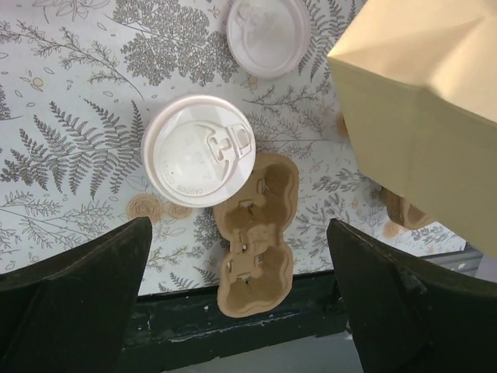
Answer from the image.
The camera's distance to the brown pulp cup carrier at pixel 254,217 comes out to 37 cm.
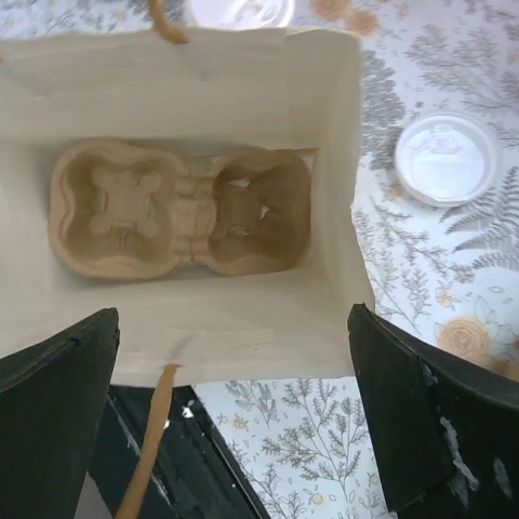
The camera's distance to the small white lid at pixel 447,154 comes out to 40 cm.
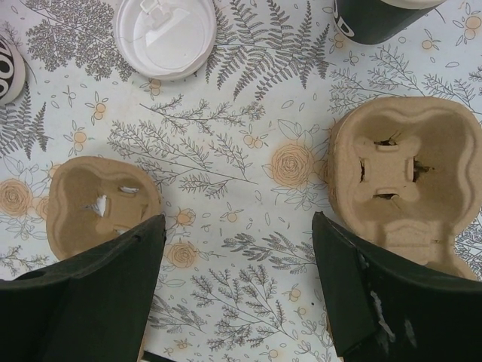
The camera's distance to the white lid at pixel 164,37 comes out to 27 cm.
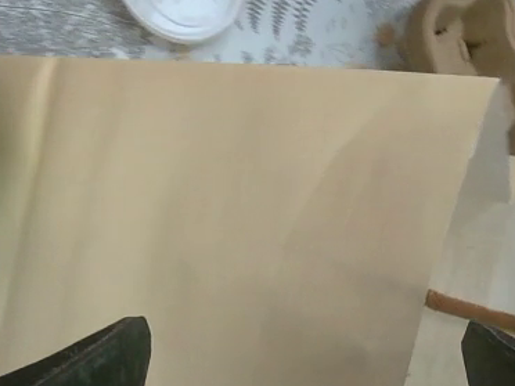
The camera's distance to the brown pulp cup carrier comes out to 47 cm.
